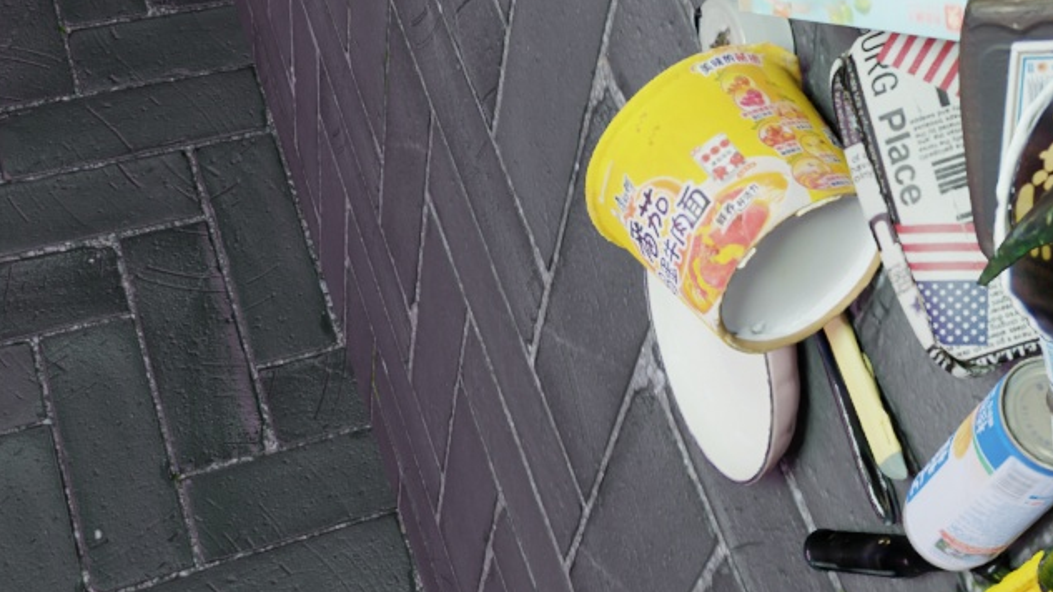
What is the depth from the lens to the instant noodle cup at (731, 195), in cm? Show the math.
Opposite edges: (660, 73), (794, 343)
Real size parallel to the image plane ≈ 15.8 cm
Size in pixels = √((794 − 660)² + (343 − 73)²) = 301 px
Focal length ≈ 1530 px
Depth = focal length × real size / size in pixels = 1530 × 15.8 / 301 = 80.3 cm
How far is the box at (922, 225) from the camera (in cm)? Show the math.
Opposite edges: (876, 30), (973, 376)
Real size parallel to the image plane ≈ 16.0 cm
Size in pixels = √((973 − 876)² + (376 − 30)²) = 359 px
Depth = focal length × real size / size in pixels = 1530 × 16.0 / 359 = 68.2 cm
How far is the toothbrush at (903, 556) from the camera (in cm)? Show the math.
Opposite edges: (802, 551), (1011, 561)
Real size parallel to the image plane ≈ 11.4 cm
Size in pixels = √((1011 − 802)² + (561 − 551)²) = 209 px
Depth = focal length × real size / size in pixels = 1530 × 11.4 / 209 = 83.5 cm
